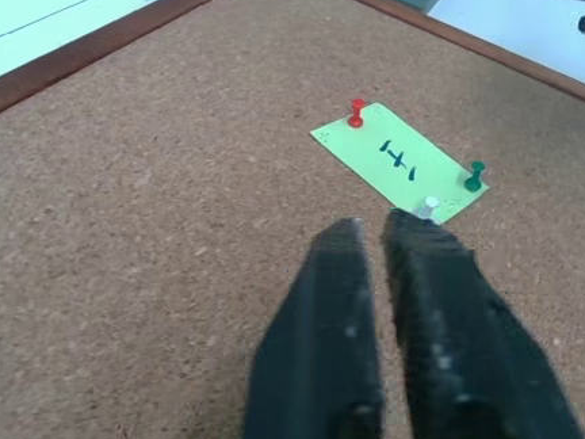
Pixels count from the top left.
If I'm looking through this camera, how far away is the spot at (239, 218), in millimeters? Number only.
206
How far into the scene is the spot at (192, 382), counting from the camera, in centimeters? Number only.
16.2
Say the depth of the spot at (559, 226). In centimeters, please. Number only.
23.2
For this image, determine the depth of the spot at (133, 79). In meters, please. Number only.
0.252
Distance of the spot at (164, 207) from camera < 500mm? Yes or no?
yes
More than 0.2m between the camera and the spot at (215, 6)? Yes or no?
yes
